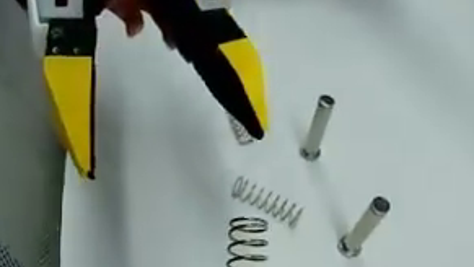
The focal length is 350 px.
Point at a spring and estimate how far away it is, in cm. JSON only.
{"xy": [248, 191], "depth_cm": 24.9}
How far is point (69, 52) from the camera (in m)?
0.124
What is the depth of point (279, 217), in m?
0.236
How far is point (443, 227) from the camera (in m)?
0.234
